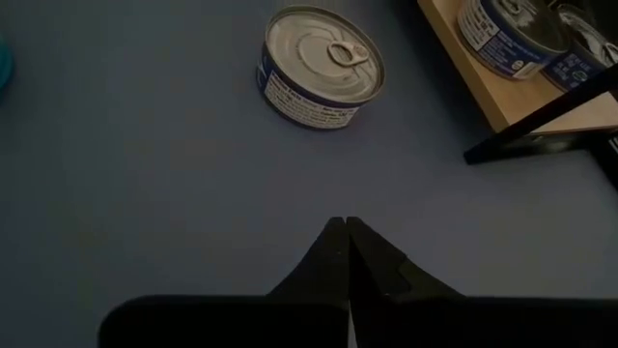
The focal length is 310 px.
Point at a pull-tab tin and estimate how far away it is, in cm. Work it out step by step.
Position in the image: (323, 66)
Opposite edges: (266, 26), (361, 106)
Size in pixels = √((361 − 266)² + (106 − 26)²) = 124 px
Actual size ≈ 7.6 cm
Distance from the camera = focal length × actual size ÷ size in pixels = 310 × 7.6 ÷ 124 = 19.0 cm
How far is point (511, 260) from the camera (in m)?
0.23
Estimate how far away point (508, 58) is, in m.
0.24
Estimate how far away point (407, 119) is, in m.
0.26
